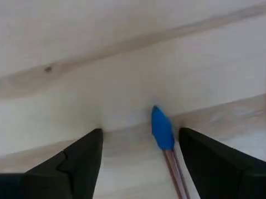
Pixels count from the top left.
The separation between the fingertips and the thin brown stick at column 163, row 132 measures 15 millimetres.
